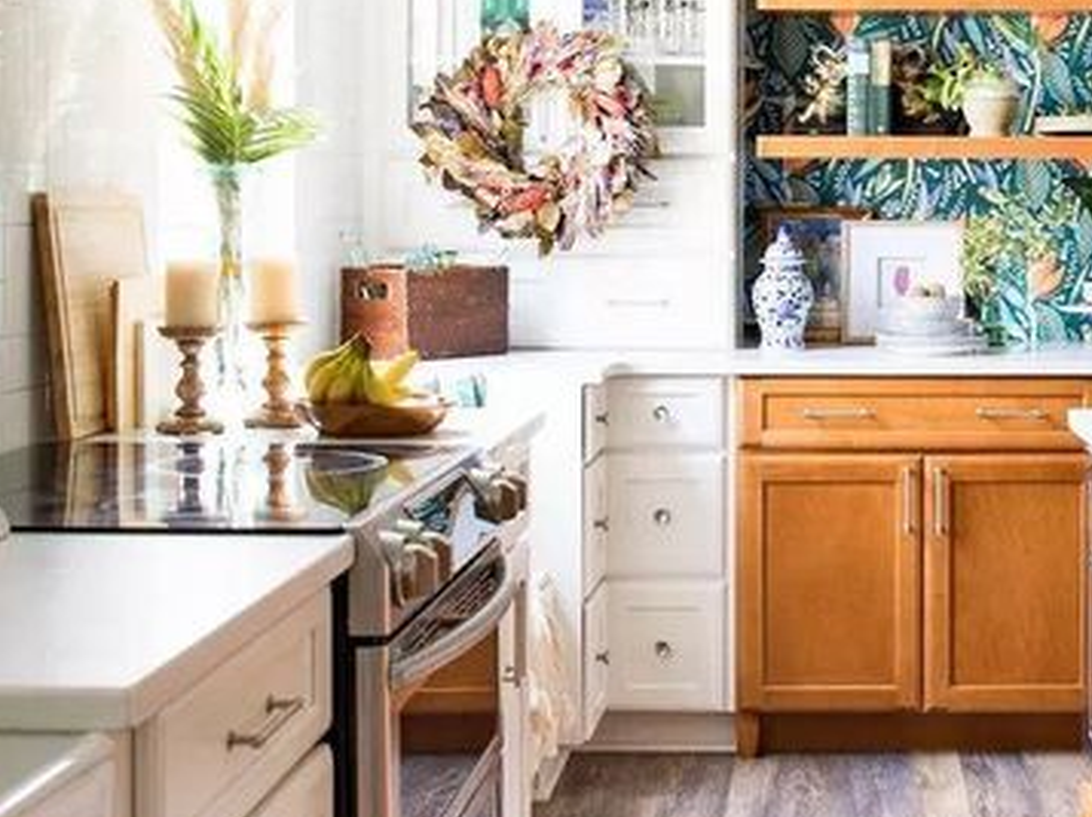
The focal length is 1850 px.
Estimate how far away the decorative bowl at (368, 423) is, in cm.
267.0
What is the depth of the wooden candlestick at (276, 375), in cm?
299.4
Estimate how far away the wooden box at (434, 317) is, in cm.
432.8
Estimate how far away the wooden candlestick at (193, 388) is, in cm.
276.8
